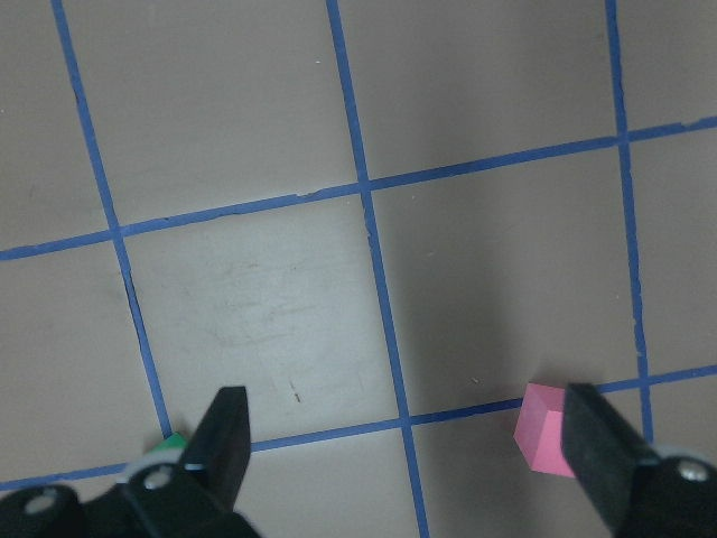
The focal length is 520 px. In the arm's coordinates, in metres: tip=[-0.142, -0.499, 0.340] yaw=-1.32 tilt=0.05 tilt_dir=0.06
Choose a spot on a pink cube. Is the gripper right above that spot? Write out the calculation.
Pink cube: pixel (539, 428)
Spot straight below the gripper: (385, 252)
Error right in the picture ≈ 0.133 m
Error up in the picture ≈ -0.152 m
Picture right, in the arm's axes = (cos(yaw), sin(yaw)) = (cos(-1.32), sin(-1.32)) = (0.248, -0.969)
Picture up, in the arm's axes = (-sin(yaw), cos(yaw)) = (0.969, 0.248)
Move = error right × picture right + error up × picture up = 0.133 × (0.248, -0.969) + (-0.152) × (0.969, 0.248) = (-0.114, -0.167) m
Target = tip + move = (-0.142, -0.499) + (-0.114, -0.167) = (-0.256, -0.666) m
Length of the move = √((-0.114)² + (-0.167)²) = 0.202 m
Lined up (within 0.02 m)? 0.202 ≥ 0.02, so no
